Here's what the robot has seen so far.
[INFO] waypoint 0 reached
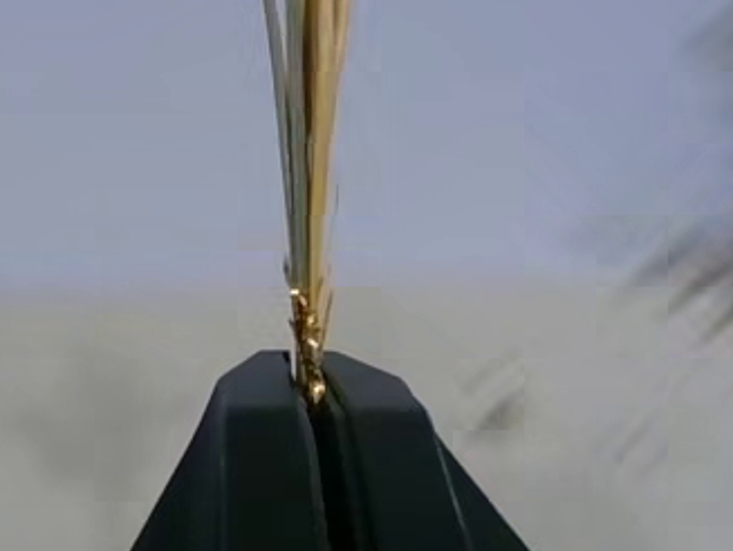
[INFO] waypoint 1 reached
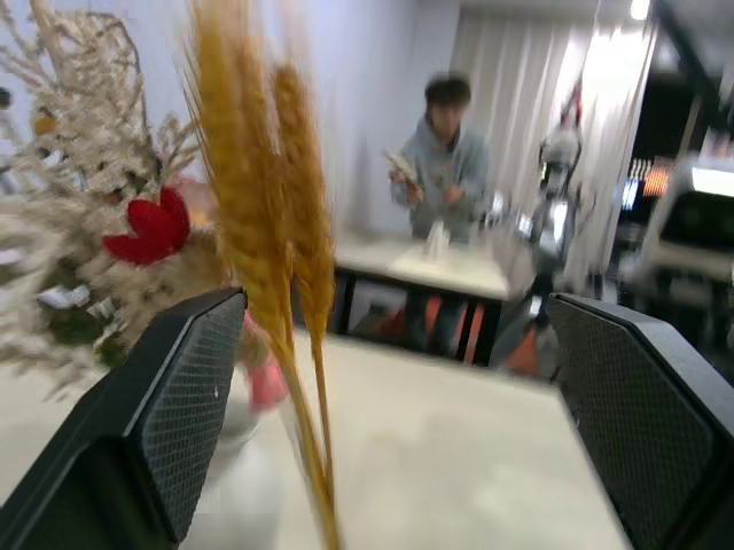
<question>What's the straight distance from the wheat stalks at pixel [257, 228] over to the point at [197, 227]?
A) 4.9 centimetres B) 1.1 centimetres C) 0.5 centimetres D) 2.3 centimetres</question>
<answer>A</answer>
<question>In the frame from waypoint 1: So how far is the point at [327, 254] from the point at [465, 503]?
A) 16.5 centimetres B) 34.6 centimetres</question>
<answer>B</answer>
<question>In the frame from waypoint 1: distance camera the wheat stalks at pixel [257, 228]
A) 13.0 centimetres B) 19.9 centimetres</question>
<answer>A</answer>
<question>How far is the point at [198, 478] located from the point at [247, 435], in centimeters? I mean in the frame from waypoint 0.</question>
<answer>0.5 centimetres.</answer>
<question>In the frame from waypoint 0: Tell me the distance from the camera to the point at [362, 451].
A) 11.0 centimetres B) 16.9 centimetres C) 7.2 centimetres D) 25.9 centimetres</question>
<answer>C</answer>
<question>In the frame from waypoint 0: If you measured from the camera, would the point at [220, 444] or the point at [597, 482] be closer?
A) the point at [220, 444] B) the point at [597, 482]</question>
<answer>A</answer>
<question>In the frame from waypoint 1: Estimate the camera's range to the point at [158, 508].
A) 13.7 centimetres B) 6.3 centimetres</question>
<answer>B</answer>
